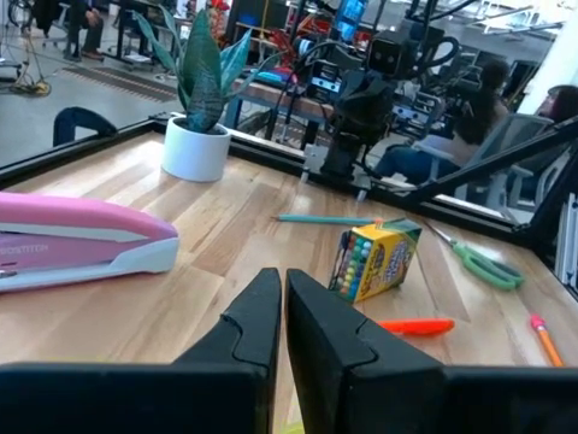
[request] To hide the pink stapler, which half of the photo should you cover, the left or right?
[reply] left
[request] If I add a logo on one half, which half makes it overlap the pink stapler, left or right?
[reply] left
